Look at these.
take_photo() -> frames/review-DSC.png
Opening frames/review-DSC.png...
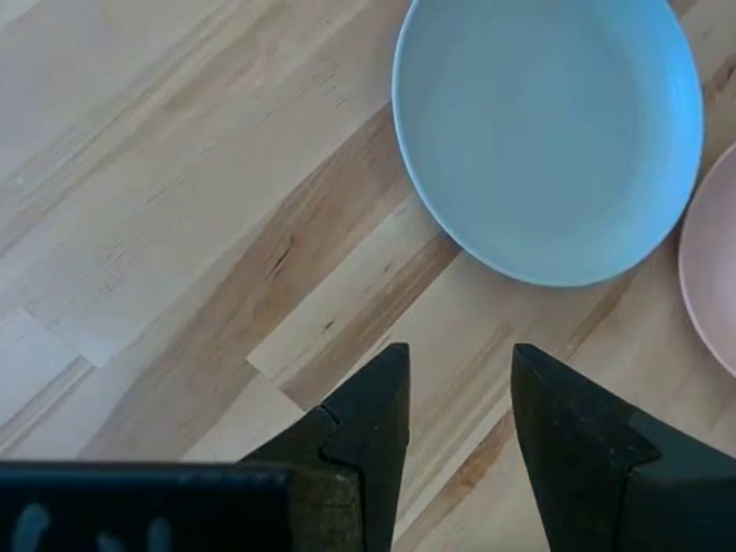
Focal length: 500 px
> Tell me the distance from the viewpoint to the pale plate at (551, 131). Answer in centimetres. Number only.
30.0
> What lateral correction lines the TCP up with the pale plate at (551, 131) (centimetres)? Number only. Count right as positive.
+6.7
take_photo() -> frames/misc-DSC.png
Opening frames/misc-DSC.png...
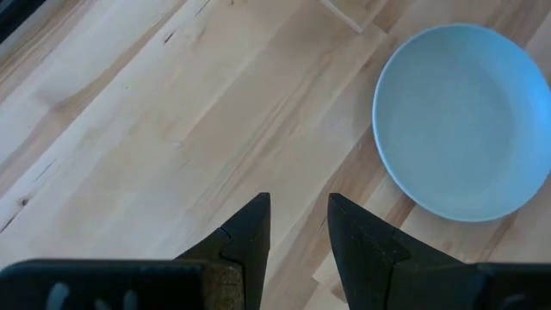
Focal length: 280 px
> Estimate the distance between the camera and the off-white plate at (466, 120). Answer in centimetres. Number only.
29.9
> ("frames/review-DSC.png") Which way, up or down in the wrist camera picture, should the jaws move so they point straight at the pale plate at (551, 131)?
up
